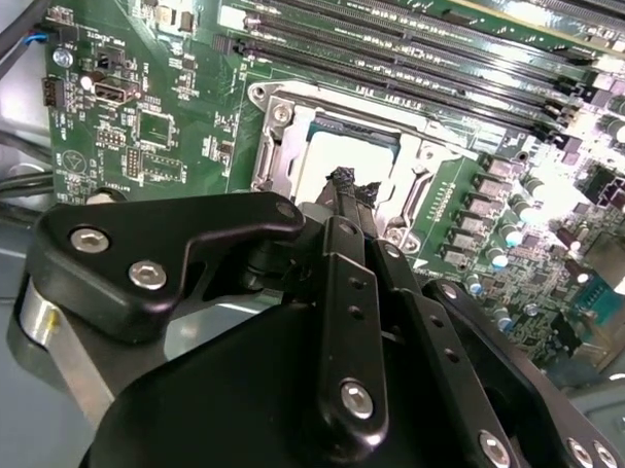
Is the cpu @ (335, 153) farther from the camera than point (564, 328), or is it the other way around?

Point (564, 328).

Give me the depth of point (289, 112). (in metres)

0.180 metres.

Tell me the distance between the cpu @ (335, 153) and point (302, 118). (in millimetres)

22 millimetres.

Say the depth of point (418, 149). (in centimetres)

18.6 centimetres.

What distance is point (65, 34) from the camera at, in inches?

6.8 inches.

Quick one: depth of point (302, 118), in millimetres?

180 millimetres.

